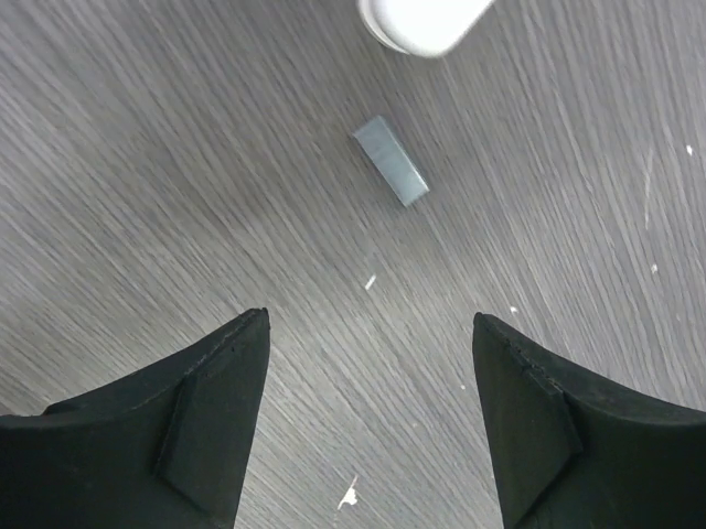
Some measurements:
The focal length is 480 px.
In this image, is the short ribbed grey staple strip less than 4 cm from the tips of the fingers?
No.
